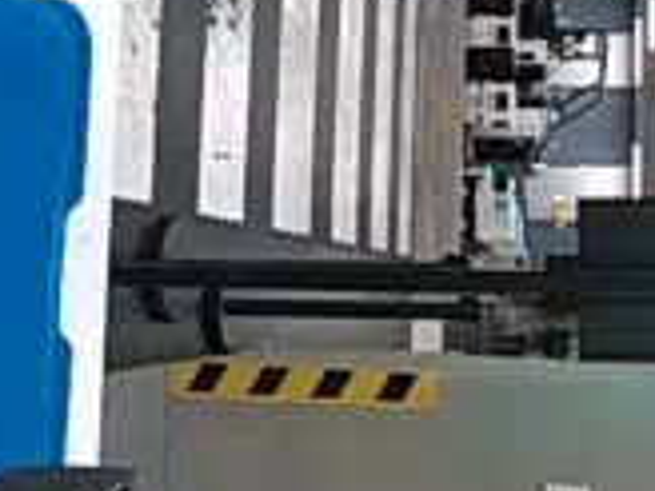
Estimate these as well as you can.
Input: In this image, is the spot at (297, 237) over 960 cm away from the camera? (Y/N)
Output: N
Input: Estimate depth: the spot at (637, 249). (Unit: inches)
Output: 65.9 in
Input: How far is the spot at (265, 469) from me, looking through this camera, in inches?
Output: 101.5 in
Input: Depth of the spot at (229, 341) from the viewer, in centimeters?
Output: 312.5 cm
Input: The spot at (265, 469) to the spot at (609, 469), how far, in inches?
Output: 38.6 in
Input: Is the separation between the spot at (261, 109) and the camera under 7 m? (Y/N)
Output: Y
